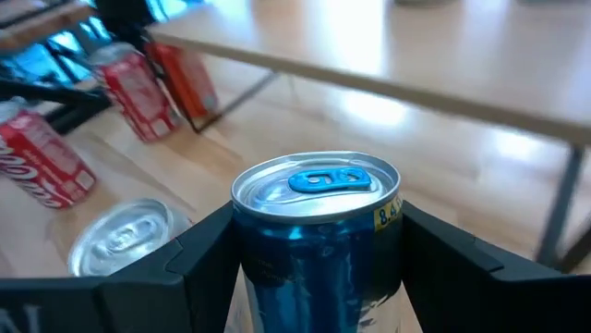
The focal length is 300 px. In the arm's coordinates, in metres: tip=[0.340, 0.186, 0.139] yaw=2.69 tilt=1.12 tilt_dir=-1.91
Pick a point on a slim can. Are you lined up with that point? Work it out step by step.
Slim can: at (327, 249)
Going straight down, the gripper lands at: (324, 218)
Gap right in the image ≈ 0.003 m
Gap up in the image ≈ -0.025 m
Image right, in the arm's axes = (cos(yaw), sin(yaw)) = (cos(2.69), sin(2.69)) = (-0.900, 0.436)
Image up, in the arm's axes = (-sin(yaw), cos(yaw)) = (-0.436, -0.900)
Move = gap right × image right + gap up × image up = 0.003 × (-0.900, 0.436) + (-0.025) × (-0.436, -0.900) = (0.008, 0.024) m
New position = tip + move = (0.340, 0.186) + (0.008, 0.024) = (0.348, 0.210) m
Length of the move = √(0.008² + 0.024²) = 0.025 m
Lined up (within 0.02 m)? 0.025 ≥ 0.02, so no
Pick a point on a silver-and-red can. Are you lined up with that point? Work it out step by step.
Silver-and-red can: at (124, 74)
Going straight down, the gripper lands at: (324, 218)
Gap right in the image ≈ -0.236 m
Gap up in the image ≈ 0.266 m
Image right, in the arm's axes = (cos(yaw), sin(yaw)) = (cos(2.69), sin(2.69)) = (-0.900, 0.436)
Image up, in the arm's axes = (-sin(yaw), cos(yaw)) = (-0.436, -0.900)
Move = gap right × image right + gap up × image up = -0.236 × (-0.900, 0.436) + 0.266 × (-0.436, -0.900) = (0.096, -0.342) m
New position = tip + move = (0.340, 0.186) + (0.096, -0.342) = (0.436, -0.156) m
Length of the move = √(0.096² + (-0.342)²) = 0.355 m
Lined up (within 0.02 m)? 0.355 ≥ 0.02, so no
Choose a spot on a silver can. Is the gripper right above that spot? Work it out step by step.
Silver can: at (136, 227)
Going straight down, the gripper lands at: (324, 218)
Gap right in the image ≈ -0.107 m
Gap up in the image ≈ 0.027 m, after correcting for the viewing angle (in raw pixels, the point is below the landing spot)
Image right, in the arm's axes = (cos(yaw), sin(yaw)) = (cos(2.69), sin(2.69)) = (-0.900, 0.436)
Image up, in the arm's axes = (-sin(yaw), cos(yaw)) = (-0.436, -0.900)
Move = gap right × image right + gap up × image up = -0.107 × (-0.900, 0.436) + 0.027 × (-0.436, -0.900) = (0.085, -0.071) m
New position = tip + move = (0.340, 0.186) + (0.085, -0.071) = (0.425, 0.115) m
Length of the move = √(0.085² + (-0.071)²) = 0.111 m
Lined up (within 0.02 m)? 0.111 ≥ 0.02, so no
